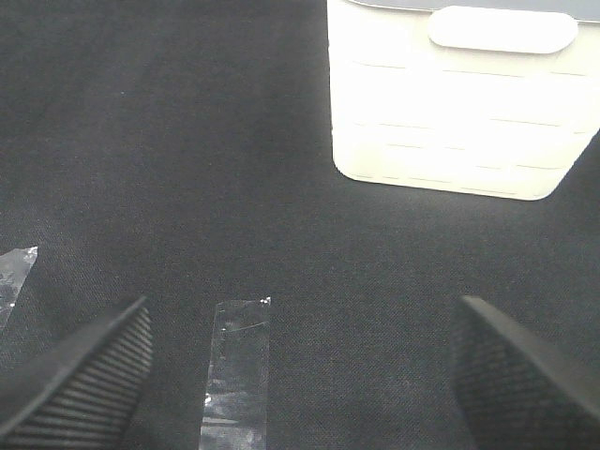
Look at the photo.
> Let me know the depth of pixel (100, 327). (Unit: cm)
9.5 centimetres
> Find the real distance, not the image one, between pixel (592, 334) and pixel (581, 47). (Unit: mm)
211 millimetres
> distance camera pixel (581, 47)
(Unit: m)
0.304 metres
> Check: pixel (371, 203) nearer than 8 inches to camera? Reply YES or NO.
NO
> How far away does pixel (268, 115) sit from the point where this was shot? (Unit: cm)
52.2 centimetres
